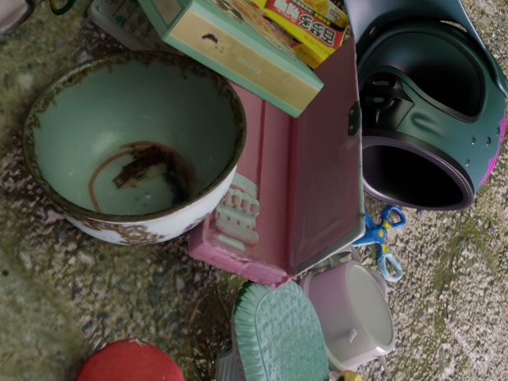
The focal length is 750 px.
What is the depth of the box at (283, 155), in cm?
64.8
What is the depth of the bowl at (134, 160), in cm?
57.4
